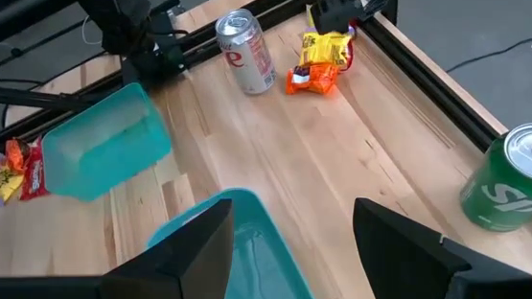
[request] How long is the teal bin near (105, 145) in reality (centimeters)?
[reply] About 19.7 cm
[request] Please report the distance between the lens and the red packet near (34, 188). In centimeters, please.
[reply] About 53.7 cm
